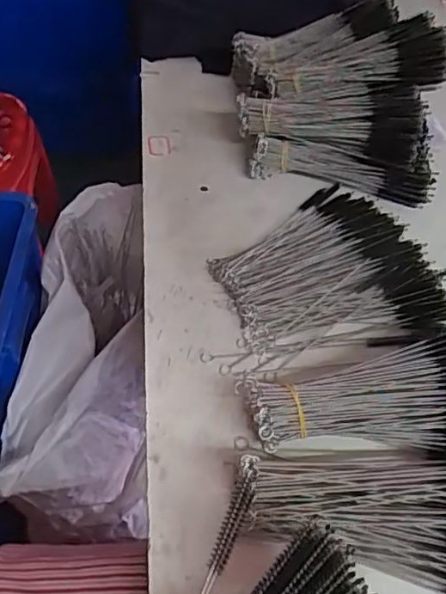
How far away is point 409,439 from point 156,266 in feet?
0.914

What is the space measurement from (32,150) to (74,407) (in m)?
0.609

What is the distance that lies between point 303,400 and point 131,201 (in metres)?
0.543

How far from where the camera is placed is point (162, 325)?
1.680ft

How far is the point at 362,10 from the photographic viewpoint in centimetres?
69.1

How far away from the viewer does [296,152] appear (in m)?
0.637

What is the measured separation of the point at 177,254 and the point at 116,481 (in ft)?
1.120

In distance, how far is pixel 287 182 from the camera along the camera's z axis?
0.653 meters

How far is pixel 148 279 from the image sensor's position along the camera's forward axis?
0.560 metres

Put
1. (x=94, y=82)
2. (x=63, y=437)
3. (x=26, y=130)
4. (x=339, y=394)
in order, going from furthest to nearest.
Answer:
(x=94, y=82) > (x=26, y=130) > (x=63, y=437) > (x=339, y=394)

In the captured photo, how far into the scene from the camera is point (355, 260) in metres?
0.552

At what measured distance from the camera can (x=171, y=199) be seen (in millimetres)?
623

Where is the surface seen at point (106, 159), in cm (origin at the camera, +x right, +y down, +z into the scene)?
(-32.4, -38.5, 165.0)

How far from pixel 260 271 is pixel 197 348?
104mm

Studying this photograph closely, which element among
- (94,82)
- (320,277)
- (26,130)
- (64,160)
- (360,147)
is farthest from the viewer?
(64,160)

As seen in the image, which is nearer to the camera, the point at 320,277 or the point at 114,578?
the point at 114,578

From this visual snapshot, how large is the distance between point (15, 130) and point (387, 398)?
0.884 m

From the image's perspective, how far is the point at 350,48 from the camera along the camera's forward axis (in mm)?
649

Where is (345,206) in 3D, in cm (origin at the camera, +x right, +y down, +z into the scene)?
(13.0, -9.6, 61.2)

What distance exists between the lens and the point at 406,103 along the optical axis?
0.603 metres

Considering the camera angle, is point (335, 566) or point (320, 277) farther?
point (320, 277)

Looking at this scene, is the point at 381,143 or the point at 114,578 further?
the point at 381,143

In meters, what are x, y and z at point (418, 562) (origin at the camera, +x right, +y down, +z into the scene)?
(0.125, 0.169, 0.365)
